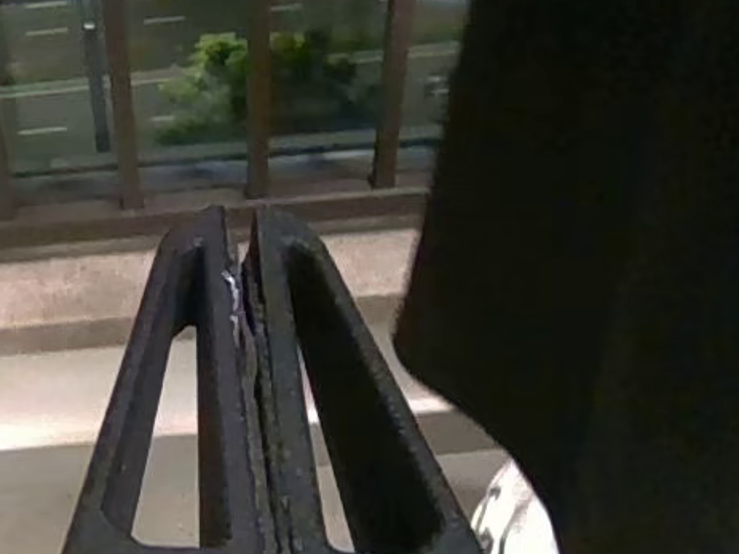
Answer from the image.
Q: Which is nearest the camera out of point 40,431 and point 13,79?
A: point 13,79
Q: Give me the depth of point 102,217. In centimeters, please.
A: 98.8 cm
Q: In this picture, how far from the camera is point 3,200? In centimeters, please.
A: 96.5 cm
Q: Where along the depth axis is point 42,15, counting from the camera? In centimeters, please.
A: 88.2 cm
Q: Please report the distance between the lens and point 138,178. In centimeters, please.
A: 99.5 cm
